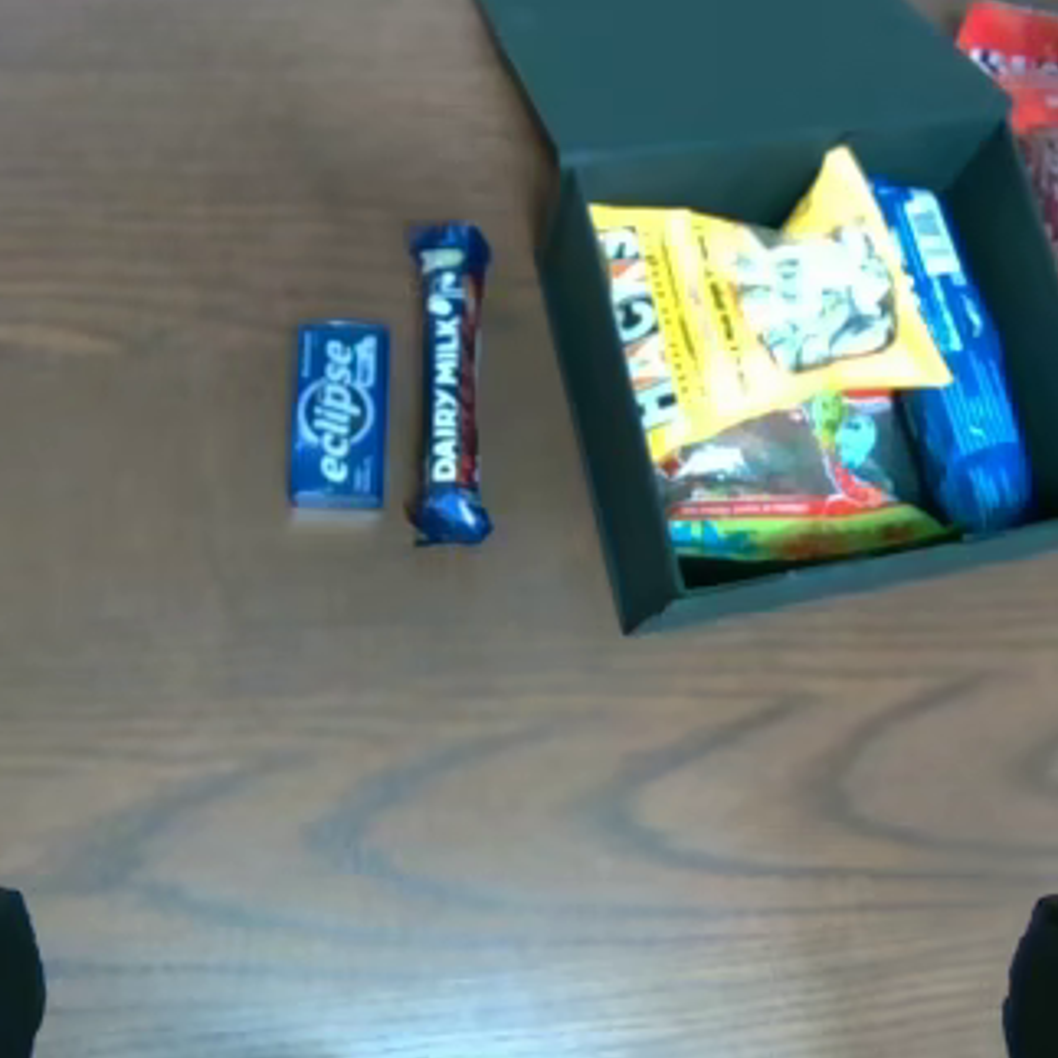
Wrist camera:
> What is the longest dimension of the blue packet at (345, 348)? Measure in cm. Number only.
8.1
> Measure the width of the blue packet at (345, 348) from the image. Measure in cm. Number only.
3.8
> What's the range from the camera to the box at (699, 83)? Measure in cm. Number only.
45.7
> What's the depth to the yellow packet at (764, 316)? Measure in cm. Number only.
44.4
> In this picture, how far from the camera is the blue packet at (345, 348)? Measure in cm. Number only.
45.2
